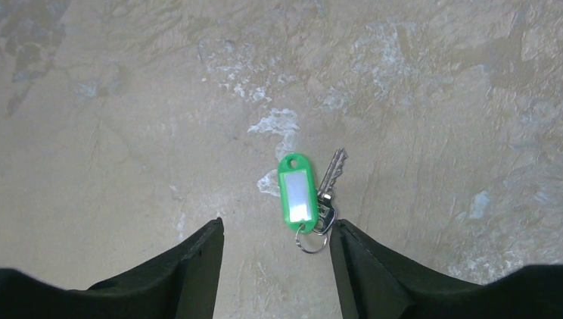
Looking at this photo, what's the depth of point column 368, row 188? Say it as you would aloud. Twenty centimetres.
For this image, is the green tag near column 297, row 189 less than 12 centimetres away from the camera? No.
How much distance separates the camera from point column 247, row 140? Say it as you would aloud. Twenty-two centimetres.
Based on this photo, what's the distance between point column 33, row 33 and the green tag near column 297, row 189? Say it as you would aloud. Twenty-six centimetres.
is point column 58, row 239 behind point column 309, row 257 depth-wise Yes.
